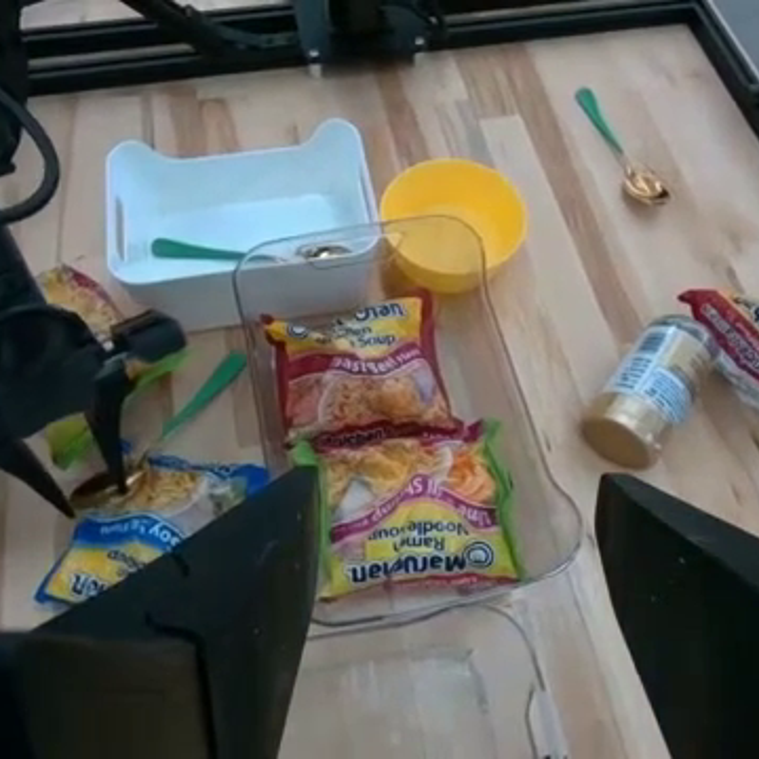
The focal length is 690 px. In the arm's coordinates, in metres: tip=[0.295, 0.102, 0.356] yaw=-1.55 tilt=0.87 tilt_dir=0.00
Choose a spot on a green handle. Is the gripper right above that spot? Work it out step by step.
Green handle: pixel (213, 391)
Where the gripper would land: (401, 695)
Offset right in the image ≈ -0.144 m
Offset up in the image ≈ 0.212 m
Image right, in the arm's axes = (cos(yaw), sin(yaw)) = (cos(-1.55), sin(-1.55)) = (0.021, -1.000)
Image up, in the arm's axes = (-sin(yaw), cos(yaw)) = (1.000, 0.021)
Move = offset right × image right + offset up × image up = -0.144 × (0.021, -1.000) + 0.212 × (1.000, 0.021) = (0.209, 0.148) m
Target = tip + move = (0.295, 0.102) + (0.209, 0.148) = (0.504, 0.250) m
Distance to move = √(0.209² + 0.148²) = 0.256 m
Lined up (within 0.02 m)? 0.256 ≥ 0.02, so no
